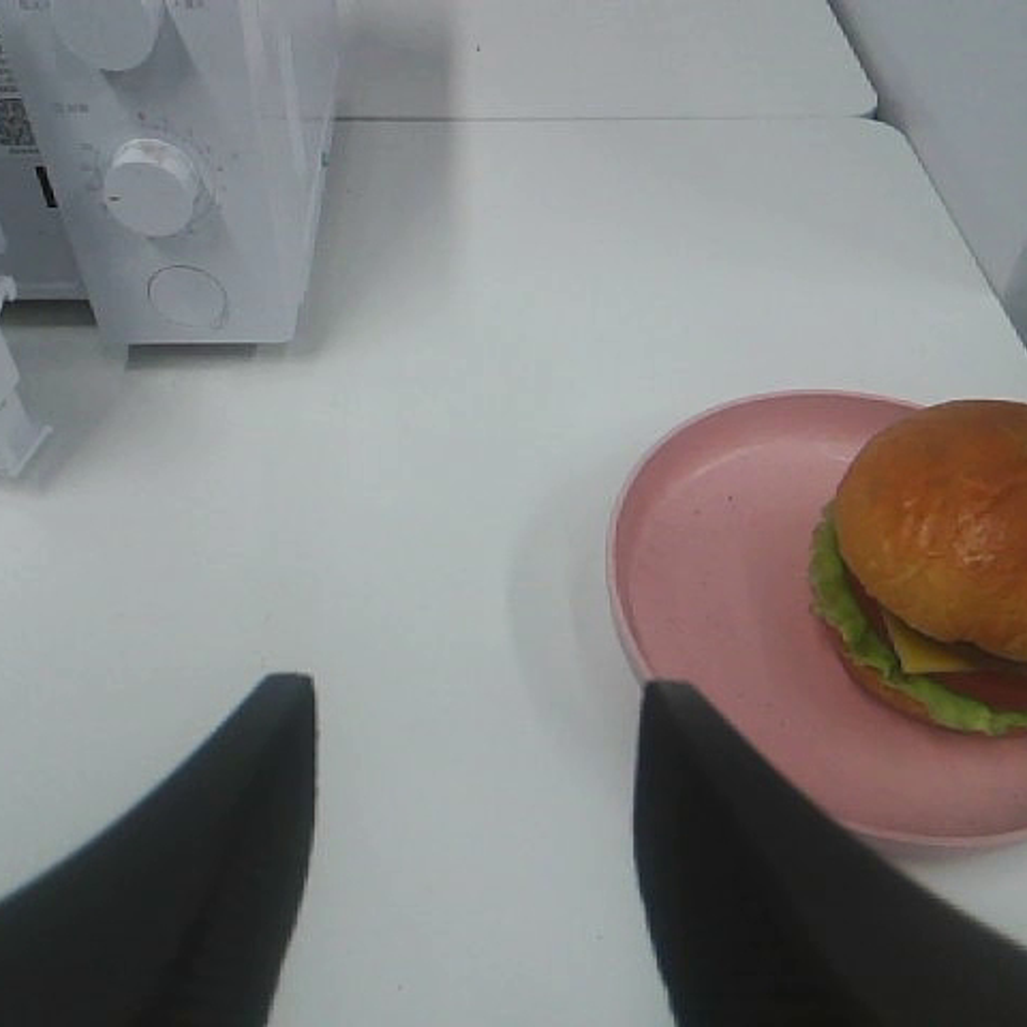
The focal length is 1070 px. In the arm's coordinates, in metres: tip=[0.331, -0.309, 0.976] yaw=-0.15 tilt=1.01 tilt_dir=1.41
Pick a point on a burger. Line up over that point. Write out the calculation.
Burger: pixel (991, 561)
Going straight down, the gripper lands: below the picture
Gap right in the picture: about 0.164 m
Gap up in the picture: about 0.130 m
Picture right, in the arm's axes = (cos(yaw), sin(yaw)) = (cos(-0.15), sin(-0.15)) = (0.989, -0.149)
Picture up, in the arm's axes = (-sin(yaw), cos(yaw)) = (0.149, 0.989)
Move = gap right * picture right + gap up * picture up = 0.164 * (0.989, -0.149) + 0.130 * (0.149, 0.989) = (0.182, 0.104) m
Target = tip + move = (0.331, -0.309) + (0.182, 0.104) = (0.513, -0.205) m
Length of the move = sqrt(0.182^2 + 0.104^2) = 0.210 m
Lined up before moving (within 0.02 m)? 0.210 >= 0.02, so no
